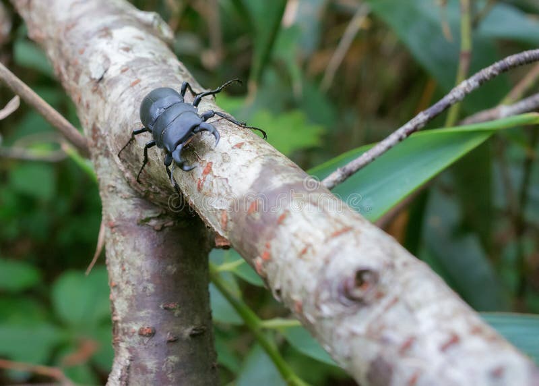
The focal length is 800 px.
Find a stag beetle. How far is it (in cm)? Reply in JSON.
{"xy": [177, 123], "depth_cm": 26.0}
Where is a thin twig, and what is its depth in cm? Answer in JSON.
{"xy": [344, 45], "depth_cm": 59.5}
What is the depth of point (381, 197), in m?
0.282
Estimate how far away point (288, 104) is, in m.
0.657
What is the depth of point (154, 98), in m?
0.254
